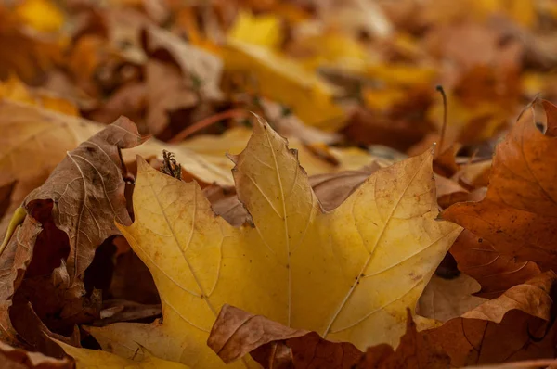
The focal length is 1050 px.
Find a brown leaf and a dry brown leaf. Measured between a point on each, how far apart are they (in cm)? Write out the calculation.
Brown leaf: at (87, 192), depth ≈ 37.5 cm
Dry brown leaf: at (490, 265), depth ≈ 36.6 cm
Offset in the image plane ≈ 14.4 cm
Depth offset = 37.5 − 36.6 = 0.9 cm
Distance = √(offset in the image plane² + depth offset²) = √(14.4² + 0.9²) = 14.4 cm
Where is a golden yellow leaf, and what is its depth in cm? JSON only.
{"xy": [286, 83], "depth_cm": 76.0}
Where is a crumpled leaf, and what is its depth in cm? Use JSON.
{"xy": [282, 252], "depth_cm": 36.0}
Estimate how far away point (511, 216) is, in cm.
35.1
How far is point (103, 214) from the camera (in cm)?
37.3
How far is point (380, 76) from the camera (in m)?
0.985
